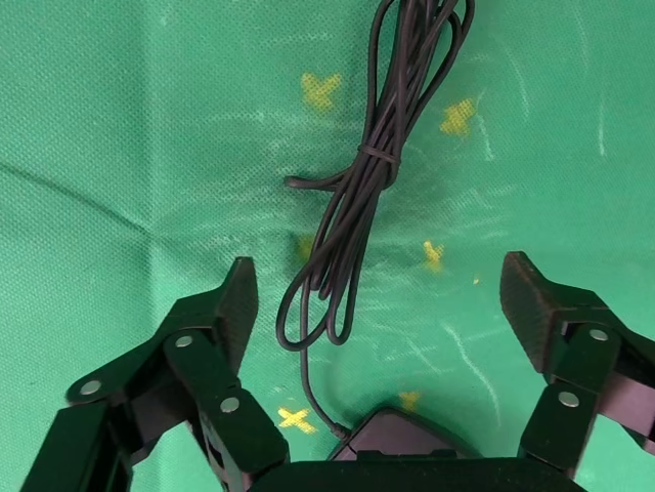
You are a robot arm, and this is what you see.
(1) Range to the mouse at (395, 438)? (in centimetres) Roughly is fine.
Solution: ~21 centimetres
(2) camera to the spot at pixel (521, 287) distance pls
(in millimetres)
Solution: ~135 millimetres
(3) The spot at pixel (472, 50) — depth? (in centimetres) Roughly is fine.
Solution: ~16 centimetres
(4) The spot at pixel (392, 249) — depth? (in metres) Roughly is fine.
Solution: ~0.18 metres
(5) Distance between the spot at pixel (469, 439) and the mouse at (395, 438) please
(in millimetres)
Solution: ~54 millimetres
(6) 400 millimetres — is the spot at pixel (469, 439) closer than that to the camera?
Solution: Yep
